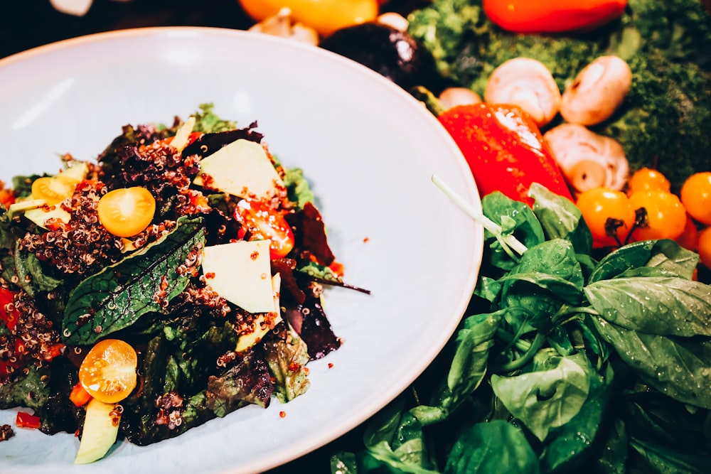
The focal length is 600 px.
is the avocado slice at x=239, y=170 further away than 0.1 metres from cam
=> Yes
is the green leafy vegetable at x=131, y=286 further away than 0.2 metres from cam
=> Yes
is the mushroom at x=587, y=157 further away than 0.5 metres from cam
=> No
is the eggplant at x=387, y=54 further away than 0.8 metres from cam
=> No
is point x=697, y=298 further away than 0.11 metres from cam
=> Yes
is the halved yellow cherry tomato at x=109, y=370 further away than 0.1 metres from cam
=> Yes
